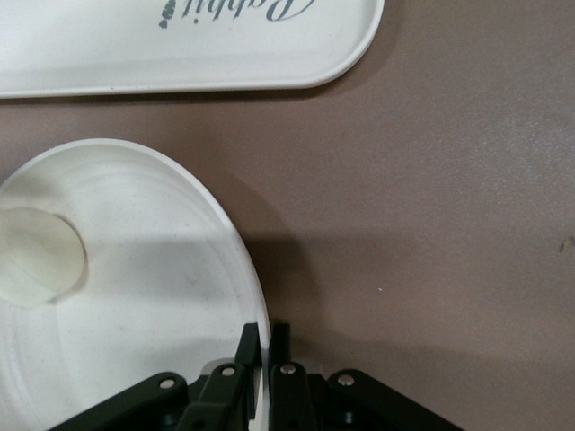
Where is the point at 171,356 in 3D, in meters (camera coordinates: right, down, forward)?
(-0.059, 0.069, 0.171)

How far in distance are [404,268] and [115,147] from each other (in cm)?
14.0

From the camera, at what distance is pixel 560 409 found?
5.20 inches

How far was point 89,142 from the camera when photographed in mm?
160

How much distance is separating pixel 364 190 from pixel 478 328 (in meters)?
0.07

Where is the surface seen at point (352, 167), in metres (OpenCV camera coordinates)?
(0.028, -0.022, 0.154)

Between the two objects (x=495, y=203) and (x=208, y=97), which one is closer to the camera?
(x=495, y=203)

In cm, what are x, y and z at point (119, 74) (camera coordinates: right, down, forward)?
(-8.8, -7.4, 17.8)

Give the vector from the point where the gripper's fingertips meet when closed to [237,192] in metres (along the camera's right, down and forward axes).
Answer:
(-0.015, -0.072, 0.007)

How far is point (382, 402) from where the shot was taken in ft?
0.32

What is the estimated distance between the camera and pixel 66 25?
0.618 feet

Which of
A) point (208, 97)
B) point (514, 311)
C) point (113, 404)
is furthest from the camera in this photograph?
point (208, 97)

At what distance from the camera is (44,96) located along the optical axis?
205 mm

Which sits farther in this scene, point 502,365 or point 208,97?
point 208,97

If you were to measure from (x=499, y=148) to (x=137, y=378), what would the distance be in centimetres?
19.9

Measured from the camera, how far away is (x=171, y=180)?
163 mm

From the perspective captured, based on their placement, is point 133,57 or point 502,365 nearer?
point 502,365

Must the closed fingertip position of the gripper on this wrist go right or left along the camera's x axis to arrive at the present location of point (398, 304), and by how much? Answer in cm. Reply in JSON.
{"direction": "right", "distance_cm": 5.8}

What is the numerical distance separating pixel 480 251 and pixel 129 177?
0.16 metres

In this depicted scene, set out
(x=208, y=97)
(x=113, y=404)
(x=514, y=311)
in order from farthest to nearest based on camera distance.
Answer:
(x=208, y=97), (x=514, y=311), (x=113, y=404)

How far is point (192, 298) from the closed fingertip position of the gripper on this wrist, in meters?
0.04

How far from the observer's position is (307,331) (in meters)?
0.16

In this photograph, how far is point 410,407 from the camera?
0.314ft

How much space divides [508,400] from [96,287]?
0.20 meters

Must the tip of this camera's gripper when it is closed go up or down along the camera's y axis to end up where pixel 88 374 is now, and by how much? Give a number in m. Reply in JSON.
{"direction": "down", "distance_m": 0.025}

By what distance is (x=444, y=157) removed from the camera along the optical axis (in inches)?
5.66

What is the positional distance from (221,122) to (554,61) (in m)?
0.14
